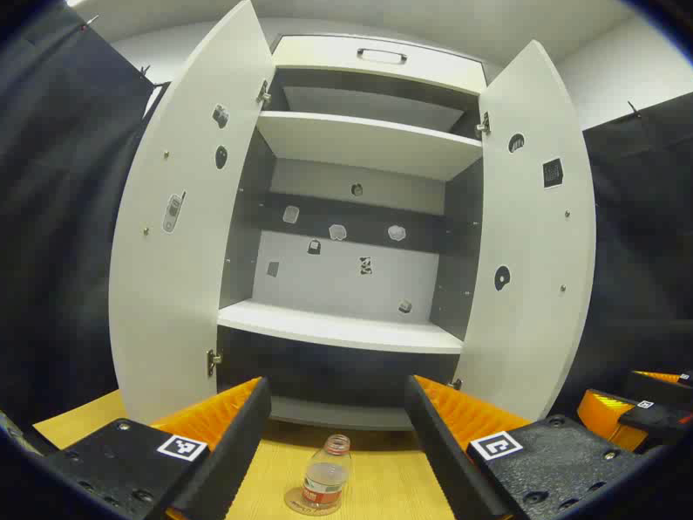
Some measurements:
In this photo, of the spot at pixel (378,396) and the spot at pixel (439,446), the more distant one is the spot at pixel (378,396).
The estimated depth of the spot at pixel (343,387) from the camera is 0.587 m.
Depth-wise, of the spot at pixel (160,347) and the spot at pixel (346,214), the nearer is the spot at pixel (160,347).
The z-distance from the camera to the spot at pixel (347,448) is 0.276 m.
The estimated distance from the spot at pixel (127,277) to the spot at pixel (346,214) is 0.594 m.
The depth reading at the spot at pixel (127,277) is 0.220 m.
